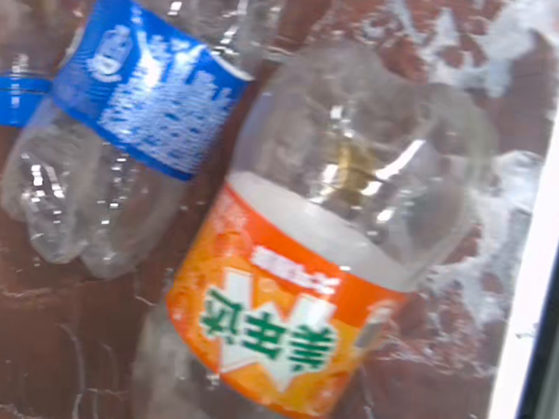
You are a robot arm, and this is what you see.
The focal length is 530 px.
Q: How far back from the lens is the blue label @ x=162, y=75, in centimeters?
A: 16.5 centimeters
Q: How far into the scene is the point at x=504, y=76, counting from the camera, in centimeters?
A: 18.7 centimeters
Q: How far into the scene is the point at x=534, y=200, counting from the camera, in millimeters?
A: 190 millimeters
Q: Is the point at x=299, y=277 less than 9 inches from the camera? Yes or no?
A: Yes
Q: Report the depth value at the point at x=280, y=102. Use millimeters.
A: 149 millimeters
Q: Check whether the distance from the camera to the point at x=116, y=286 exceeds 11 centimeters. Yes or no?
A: Yes
